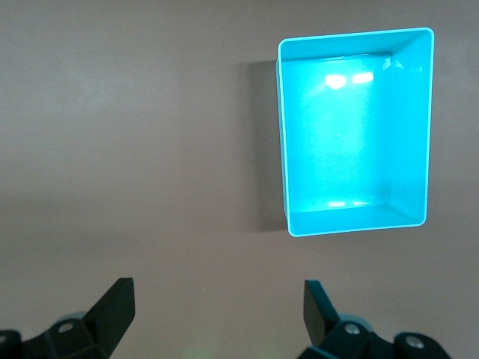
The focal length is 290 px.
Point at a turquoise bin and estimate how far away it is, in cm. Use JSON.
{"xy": [355, 91], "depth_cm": 55.0}
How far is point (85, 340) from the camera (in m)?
0.101
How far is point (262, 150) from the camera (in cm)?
57.0
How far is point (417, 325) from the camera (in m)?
0.652
